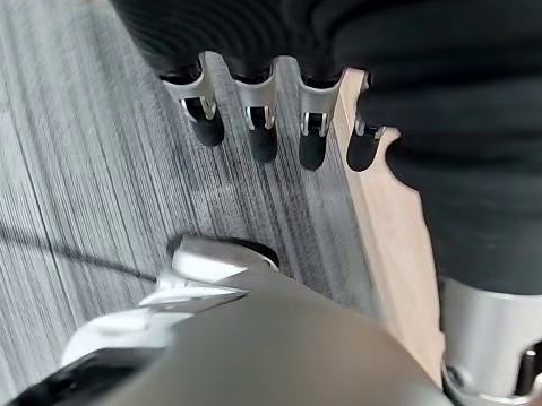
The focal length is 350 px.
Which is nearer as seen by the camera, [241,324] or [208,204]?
[241,324]

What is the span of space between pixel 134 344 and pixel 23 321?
586 mm

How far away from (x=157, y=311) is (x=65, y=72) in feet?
2.04

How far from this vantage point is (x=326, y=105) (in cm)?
16.0

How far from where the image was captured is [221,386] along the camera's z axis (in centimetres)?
9.4

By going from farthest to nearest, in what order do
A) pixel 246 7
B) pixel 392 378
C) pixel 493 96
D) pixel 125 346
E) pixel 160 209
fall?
pixel 160 209
pixel 125 346
pixel 392 378
pixel 246 7
pixel 493 96

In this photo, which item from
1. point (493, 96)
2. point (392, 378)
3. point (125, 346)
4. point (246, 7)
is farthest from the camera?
point (125, 346)

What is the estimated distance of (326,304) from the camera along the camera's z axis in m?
0.13

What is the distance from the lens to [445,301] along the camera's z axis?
6.4 centimetres

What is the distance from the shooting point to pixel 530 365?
0.189 ft

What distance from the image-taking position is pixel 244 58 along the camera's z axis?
0.09m

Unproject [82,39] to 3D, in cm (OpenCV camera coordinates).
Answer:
(-31.1, -26.7, 64.3)

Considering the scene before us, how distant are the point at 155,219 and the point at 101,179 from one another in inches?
4.28

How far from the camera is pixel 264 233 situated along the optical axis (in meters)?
0.64

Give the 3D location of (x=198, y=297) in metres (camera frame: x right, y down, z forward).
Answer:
(-0.031, 0.041, 0.151)

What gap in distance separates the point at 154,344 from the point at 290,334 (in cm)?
4.5

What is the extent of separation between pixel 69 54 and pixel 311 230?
49.8 cm

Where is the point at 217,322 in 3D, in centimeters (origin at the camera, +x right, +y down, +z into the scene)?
(-1.9, 4.3, 12.2)

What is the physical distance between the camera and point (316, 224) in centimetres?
64.9

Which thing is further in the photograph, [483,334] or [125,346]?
[125,346]

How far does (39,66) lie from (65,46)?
0.05 meters

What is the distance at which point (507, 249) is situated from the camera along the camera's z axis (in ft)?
0.17

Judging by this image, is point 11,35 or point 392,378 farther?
point 11,35
